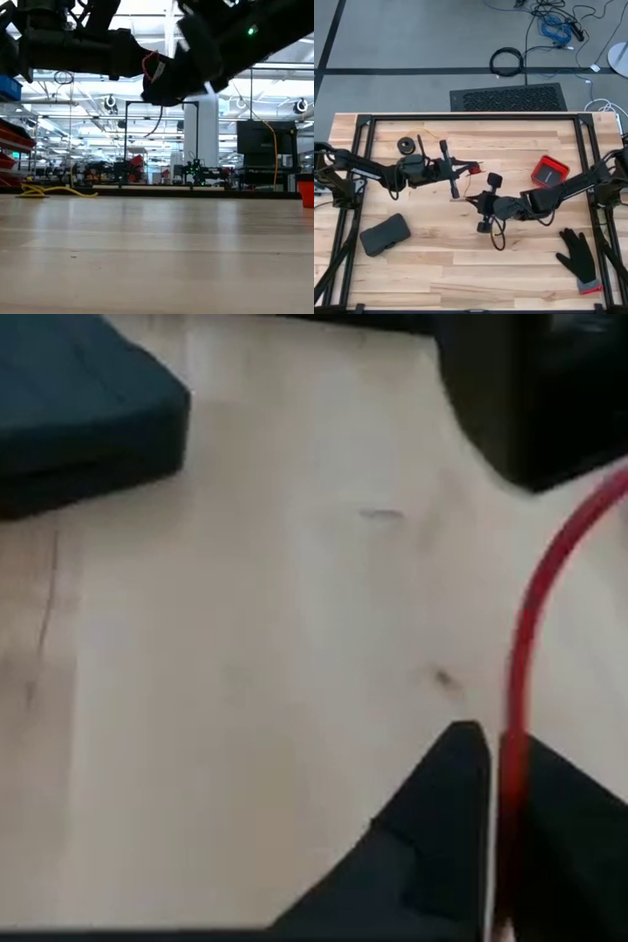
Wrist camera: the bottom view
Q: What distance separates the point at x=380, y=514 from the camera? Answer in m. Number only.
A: 0.363
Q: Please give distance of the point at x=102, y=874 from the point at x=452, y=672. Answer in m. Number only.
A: 0.142
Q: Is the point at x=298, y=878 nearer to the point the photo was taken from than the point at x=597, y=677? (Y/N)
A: Y
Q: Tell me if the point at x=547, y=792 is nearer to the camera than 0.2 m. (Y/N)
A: Y
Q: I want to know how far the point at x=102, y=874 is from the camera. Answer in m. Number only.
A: 0.231
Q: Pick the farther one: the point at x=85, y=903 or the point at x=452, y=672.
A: point at x=452, y=672
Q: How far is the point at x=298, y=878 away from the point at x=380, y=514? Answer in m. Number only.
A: 0.181
